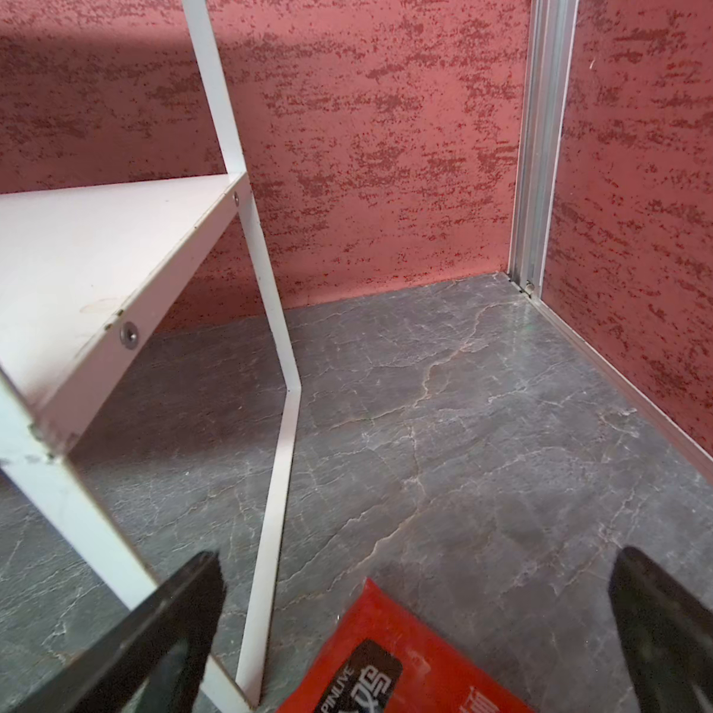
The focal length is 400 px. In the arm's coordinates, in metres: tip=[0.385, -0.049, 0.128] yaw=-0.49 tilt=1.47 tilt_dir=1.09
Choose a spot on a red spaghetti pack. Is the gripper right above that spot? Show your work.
Red spaghetti pack: at (383, 666)
Spot straight below the gripper: below the picture
Gap right in the picture ≈ -0.015 m
Gap up in the picture ≈ 0.016 m
Picture right, in the arm's axes = (cos(yaw), sin(yaw)) = (cos(-0.49), sin(-0.49)) = (0.882, -0.471)
Picture up, in the arm's axes = (-sin(yaw), cos(yaw)) = (0.471, 0.882)
Move = gap right × picture right + gap up × picture up = -0.015 × (0.882, -0.471) + 0.016 × (0.471, 0.882) = (-0.006, 0.021) m
Goal = tip + move = (0.385, -0.049) + (-0.006, 0.021) = (0.379, -0.028) m
Length of the move = √((-0.006)² + 0.021²) = 0.022 m
Lined up (within 0.02 m)? 0.022 ≥ 0.02, so no
